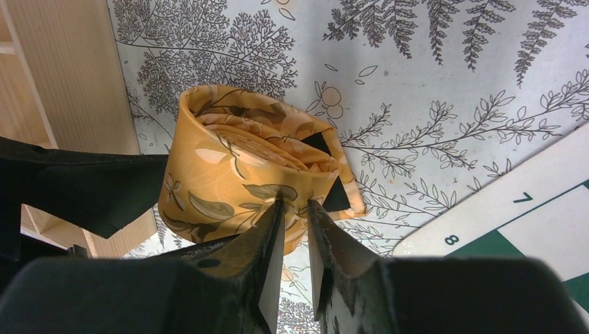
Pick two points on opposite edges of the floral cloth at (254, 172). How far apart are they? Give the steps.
Real size ≈ 9.9 cm
Edge pixels: (169, 155), (359, 195)
Size in the image = √((359 - 169)² + (195 - 155)²) = 194 px
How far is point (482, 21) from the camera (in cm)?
11.4
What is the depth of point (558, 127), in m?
0.117
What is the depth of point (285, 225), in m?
0.145
